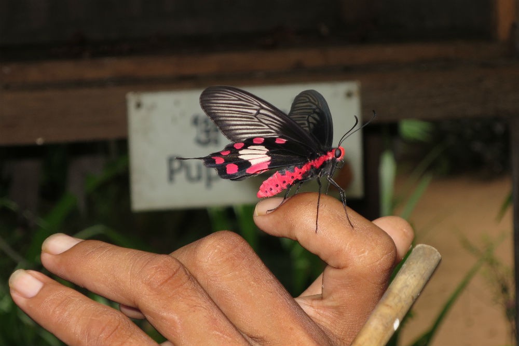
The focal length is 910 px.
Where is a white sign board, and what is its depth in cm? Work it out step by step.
Pixel: (203, 138)
Endpoints: (131, 161), (359, 117)
Size in the image = sqrt((359 - 131)^2 + (161 - 117)^2) = 232 px
True size ≈ 14.8 cm
Depth = focal length * true size / size in the image = 910 * 14.8 / 232 = 58.1 cm
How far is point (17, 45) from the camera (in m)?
0.653
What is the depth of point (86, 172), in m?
0.743
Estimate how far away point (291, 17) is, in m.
0.653
